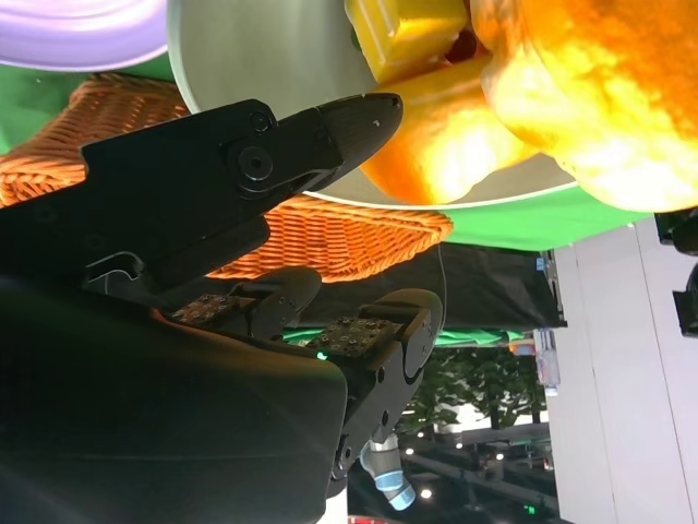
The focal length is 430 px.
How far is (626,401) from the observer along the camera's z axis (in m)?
2.198

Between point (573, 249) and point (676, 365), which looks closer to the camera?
point (676, 365)

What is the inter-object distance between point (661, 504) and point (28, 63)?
9.014ft

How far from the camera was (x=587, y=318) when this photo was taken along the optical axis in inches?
96.09

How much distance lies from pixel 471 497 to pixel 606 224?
6.614m

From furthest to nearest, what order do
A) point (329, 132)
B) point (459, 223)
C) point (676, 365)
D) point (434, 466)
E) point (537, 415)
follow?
point (434, 466)
point (537, 415)
point (676, 365)
point (459, 223)
point (329, 132)

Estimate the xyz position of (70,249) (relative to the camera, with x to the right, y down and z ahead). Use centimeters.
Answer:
(-4.3, -0.2, 6.3)

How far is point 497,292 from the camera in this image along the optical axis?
1.058 meters

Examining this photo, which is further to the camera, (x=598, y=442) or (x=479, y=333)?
(x=598, y=442)

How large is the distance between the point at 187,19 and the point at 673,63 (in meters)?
0.116

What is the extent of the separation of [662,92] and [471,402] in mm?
4657

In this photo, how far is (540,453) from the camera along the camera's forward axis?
5.656 m

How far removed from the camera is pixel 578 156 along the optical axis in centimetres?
10.4

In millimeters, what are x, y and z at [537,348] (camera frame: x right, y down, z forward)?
(502, 241, 1163)

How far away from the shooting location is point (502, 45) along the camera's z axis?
0.094 metres

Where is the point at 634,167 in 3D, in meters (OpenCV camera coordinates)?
(0.066, -0.022, 0.100)

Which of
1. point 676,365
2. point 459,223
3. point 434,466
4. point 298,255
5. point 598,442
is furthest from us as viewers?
point 434,466

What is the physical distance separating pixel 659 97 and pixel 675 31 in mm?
14

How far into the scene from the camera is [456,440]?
20.633 ft

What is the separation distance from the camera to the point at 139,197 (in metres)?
0.069

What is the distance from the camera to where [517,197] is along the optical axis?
23.9 cm

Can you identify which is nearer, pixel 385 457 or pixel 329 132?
pixel 329 132

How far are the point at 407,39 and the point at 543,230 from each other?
0.494 m
